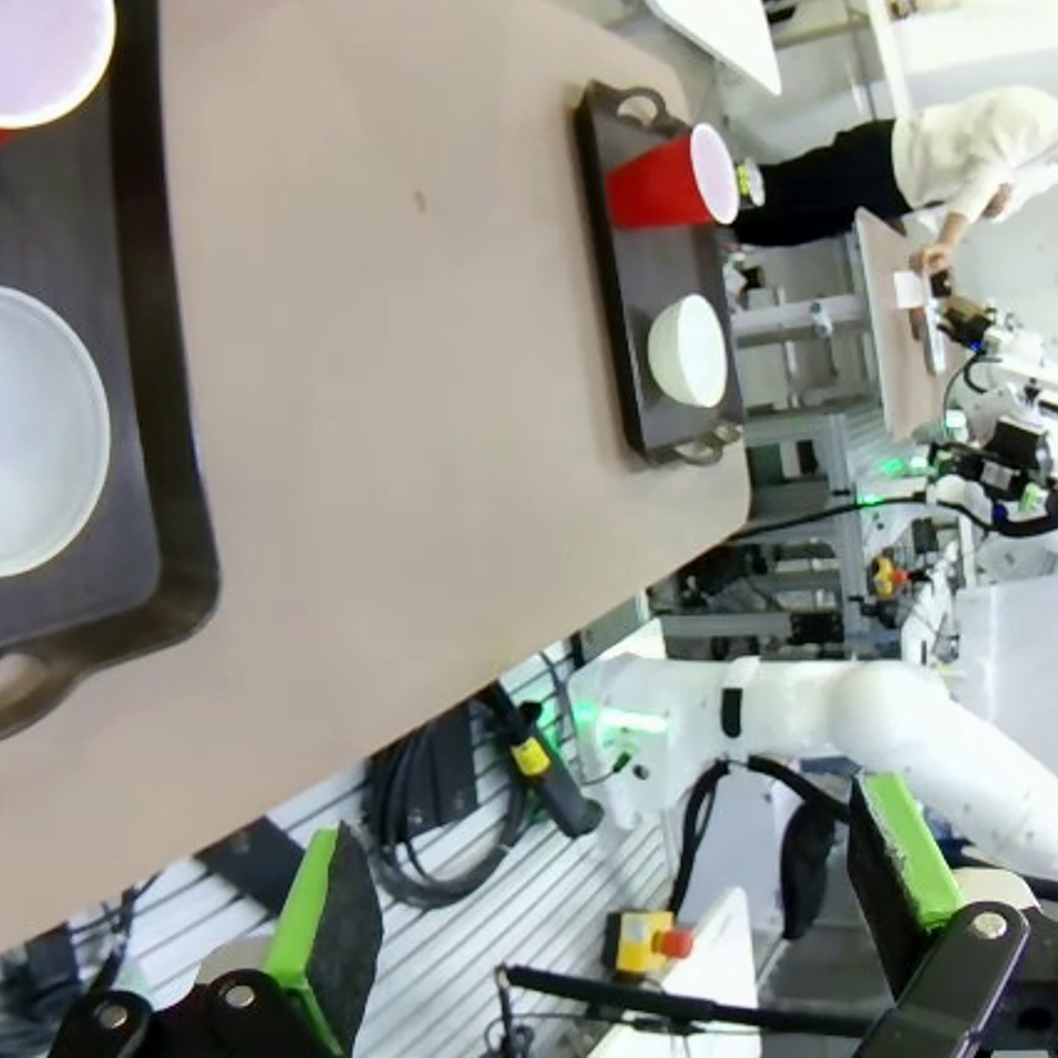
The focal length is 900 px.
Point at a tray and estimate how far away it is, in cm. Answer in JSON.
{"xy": [651, 269], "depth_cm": 93.9}
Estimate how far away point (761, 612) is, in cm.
271.1
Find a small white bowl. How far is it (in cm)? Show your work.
Location: (691, 363)
Edge pixels: (677, 302), (698, 404)
Size in the image = √((698 - 677)² + (404 - 302)²) = 104 px
True size ≈ 10.5 cm
Depth = focal length · true size / size in the image = 900 · 10.5 / 104 = 90.9 cm
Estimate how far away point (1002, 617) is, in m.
2.51
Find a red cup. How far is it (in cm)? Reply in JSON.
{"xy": [679, 182], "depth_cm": 85.5}
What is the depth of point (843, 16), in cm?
362.0
